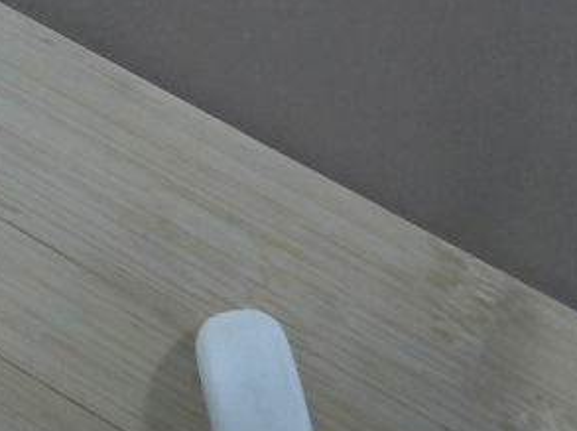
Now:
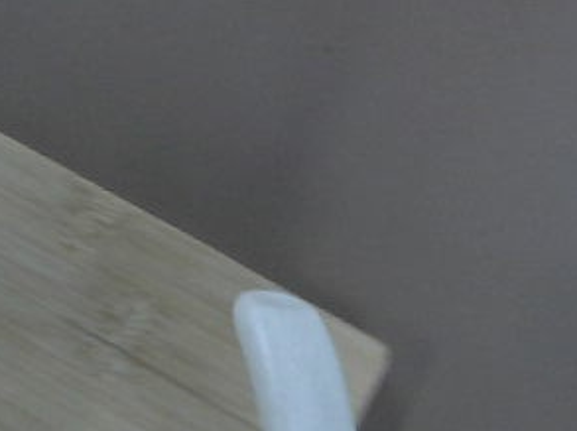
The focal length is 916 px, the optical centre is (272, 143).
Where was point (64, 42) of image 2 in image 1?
[382, 66]
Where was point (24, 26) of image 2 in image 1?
[332, 47]
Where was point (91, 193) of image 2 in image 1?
[464, 261]
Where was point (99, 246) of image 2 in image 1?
[483, 332]
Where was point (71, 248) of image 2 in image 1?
[449, 335]
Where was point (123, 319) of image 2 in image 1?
out of view
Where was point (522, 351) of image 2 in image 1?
out of view
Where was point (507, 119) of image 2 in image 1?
out of view
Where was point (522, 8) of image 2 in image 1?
out of view
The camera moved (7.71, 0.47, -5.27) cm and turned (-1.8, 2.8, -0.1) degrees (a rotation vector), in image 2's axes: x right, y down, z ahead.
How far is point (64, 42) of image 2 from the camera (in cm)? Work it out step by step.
In image 1: (382, 66)
Lens distortion: small
Corrected for the turn = (382, 66) rotated by (1.8, -2.8, 0.1) degrees = (337, 38)
Disparity in x = 337 − 64 = 273 px
Pixels from centre = 337 − 272 = 65 px
Depth = (focal length × move right − pixels from centre × move ahead) / disparity = (916 × 7.71 − 65 × (-5.27)) / 273 = (7062.36 − (-342.55)) / 273 = 7404.91 / 273 = 27.1 cm
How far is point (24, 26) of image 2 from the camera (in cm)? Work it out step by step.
In image 1: (332, 47)
Lens distortion: small
Corrected for the turn = (332, 47) rotated by (1.8, -2.8, 0.1) degrees = (287, 18)
Disparity in x = 287 − 24 = 263 px
Pixels from centre = 287 − 272 = 15 px
Depth = (focal length × move right − pixels from centre × move ahead) / disparity = (916 × 7.71 − 15 × (-5.27)) / 263 = (7062.36 − (-79.05)) / 263 = 7141.41 / 263 = 27.2 cm
